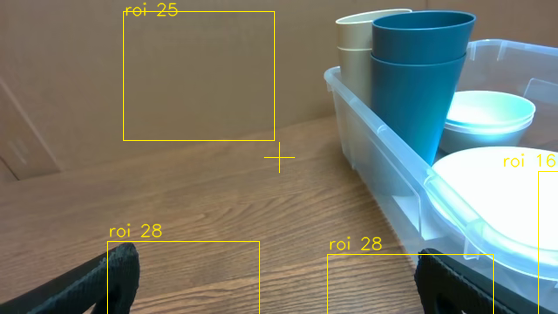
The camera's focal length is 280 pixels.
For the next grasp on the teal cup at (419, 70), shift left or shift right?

right

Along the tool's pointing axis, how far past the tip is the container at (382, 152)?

15.3 cm

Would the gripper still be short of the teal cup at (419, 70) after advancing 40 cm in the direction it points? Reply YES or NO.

NO

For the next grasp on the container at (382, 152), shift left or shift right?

right

